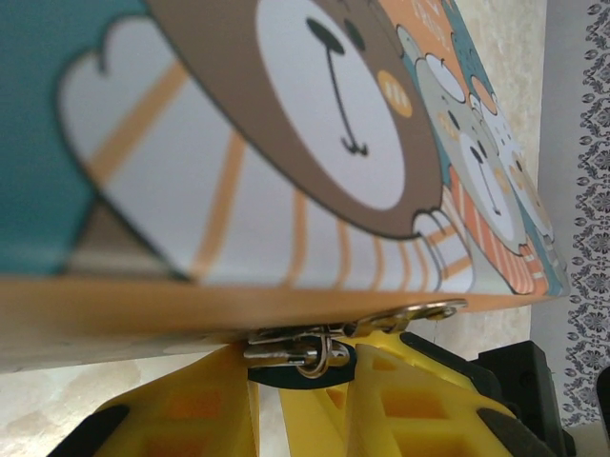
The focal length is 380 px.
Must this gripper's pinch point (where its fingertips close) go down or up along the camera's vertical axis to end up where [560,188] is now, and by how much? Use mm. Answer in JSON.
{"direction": "up", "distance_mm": 99}

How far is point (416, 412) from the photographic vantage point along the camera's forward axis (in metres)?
0.072

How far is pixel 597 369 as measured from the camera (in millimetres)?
554

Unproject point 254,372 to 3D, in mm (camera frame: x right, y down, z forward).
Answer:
(-9, 31, 81)

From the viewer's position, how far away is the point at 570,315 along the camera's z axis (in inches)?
22.35

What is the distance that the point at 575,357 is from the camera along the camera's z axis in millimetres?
569

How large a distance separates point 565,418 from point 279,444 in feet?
2.016

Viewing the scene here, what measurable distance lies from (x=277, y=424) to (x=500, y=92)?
39.0 centimetres

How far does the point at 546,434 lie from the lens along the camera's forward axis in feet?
0.405

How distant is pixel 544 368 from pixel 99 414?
0.501 feet

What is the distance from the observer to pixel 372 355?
8.5cm

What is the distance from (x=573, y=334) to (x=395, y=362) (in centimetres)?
64.1

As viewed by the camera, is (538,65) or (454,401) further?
(538,65)

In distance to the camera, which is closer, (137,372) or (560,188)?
(137,372)

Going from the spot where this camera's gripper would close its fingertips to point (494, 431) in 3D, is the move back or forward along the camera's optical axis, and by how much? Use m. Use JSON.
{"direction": "back", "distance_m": 0.036}

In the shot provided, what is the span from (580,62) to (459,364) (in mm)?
607

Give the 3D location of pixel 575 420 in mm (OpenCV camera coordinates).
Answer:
(432, 295, 580)

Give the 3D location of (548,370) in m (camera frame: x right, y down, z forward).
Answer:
(0.097, 0.054, 0.145)

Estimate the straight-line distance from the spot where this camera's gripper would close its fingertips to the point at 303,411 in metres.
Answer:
0.025

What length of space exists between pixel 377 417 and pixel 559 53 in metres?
0.675

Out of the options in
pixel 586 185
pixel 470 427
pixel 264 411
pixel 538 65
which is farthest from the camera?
pixel 586 185

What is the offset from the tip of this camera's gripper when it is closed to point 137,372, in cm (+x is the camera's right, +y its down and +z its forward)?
(-6.0, 1.8, 4.4)

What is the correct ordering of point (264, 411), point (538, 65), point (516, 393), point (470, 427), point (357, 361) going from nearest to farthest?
point (470, 427), point (357, 361), point (516, 393), point (264, 411), point (538, 65)

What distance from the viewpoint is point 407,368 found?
3.12 inches

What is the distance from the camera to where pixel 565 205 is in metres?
0.558

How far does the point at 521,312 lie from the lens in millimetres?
512

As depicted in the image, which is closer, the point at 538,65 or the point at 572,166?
the point at 538,65
